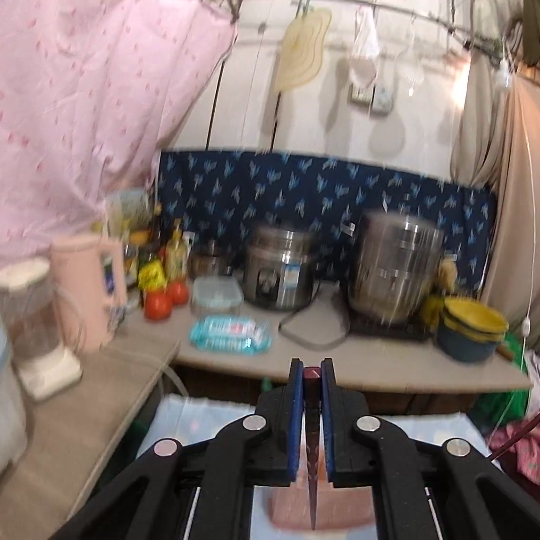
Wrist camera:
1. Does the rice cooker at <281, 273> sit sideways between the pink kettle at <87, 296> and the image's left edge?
no
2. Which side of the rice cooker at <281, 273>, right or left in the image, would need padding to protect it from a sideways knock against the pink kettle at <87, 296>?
left
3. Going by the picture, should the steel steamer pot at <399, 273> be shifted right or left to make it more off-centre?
right
